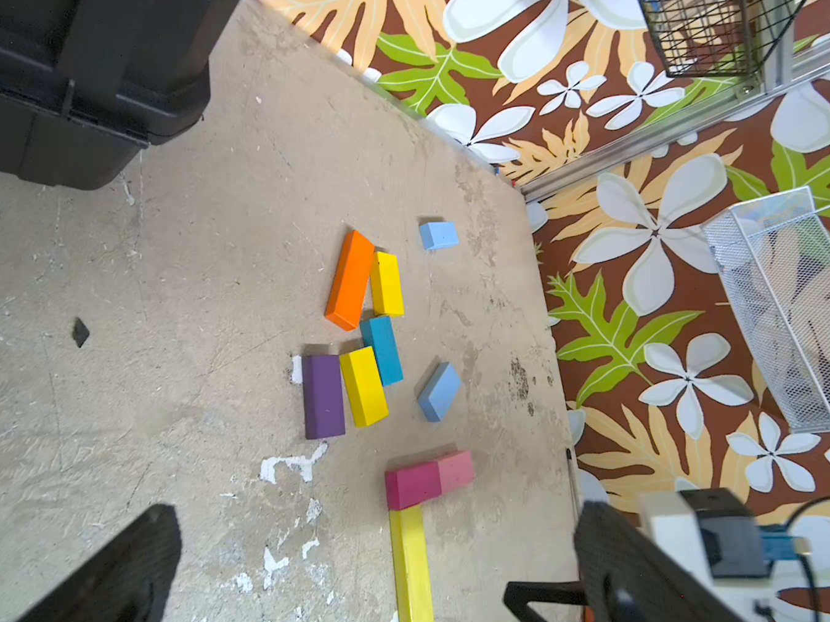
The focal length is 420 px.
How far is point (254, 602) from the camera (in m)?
0.264
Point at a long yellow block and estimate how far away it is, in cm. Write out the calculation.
Position in the image: (386, 275)
Opposite edges: (381, 252), (390, 316)
Size in the image = sqrt((390 - 381)^2 + (316 - 252)^2) = 65 px
Actual size: about 6.1 cm
Depth = focal length * actual size / size in the image = 420 * 6.1 / 65 = 39.4 cm
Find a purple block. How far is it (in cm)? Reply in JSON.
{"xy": [321, 367], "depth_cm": 33.0}
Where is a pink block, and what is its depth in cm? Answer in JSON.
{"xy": [411, 486], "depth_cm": 37.0}
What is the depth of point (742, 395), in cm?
60.7
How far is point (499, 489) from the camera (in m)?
0.498
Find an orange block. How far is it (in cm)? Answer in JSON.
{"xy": [345, 303], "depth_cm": 36.7}
